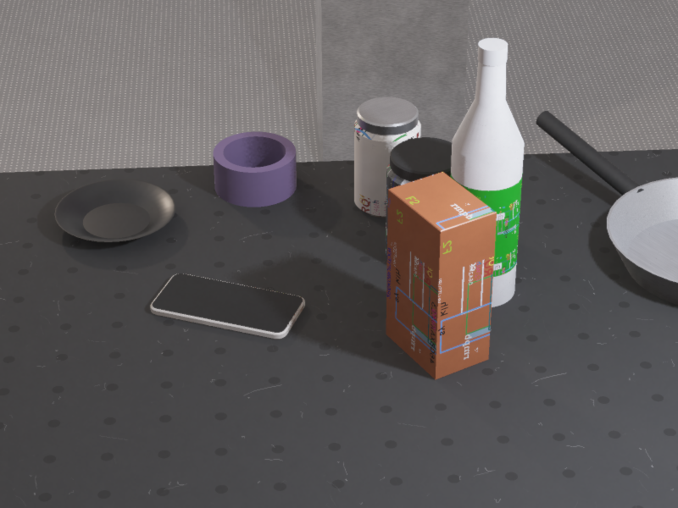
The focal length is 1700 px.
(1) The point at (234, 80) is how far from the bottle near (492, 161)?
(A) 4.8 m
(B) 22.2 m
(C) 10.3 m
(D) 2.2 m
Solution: D
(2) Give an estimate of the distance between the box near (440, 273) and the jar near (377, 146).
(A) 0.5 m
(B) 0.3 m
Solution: B
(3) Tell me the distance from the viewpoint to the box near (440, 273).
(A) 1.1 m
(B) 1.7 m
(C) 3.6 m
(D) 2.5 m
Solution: B
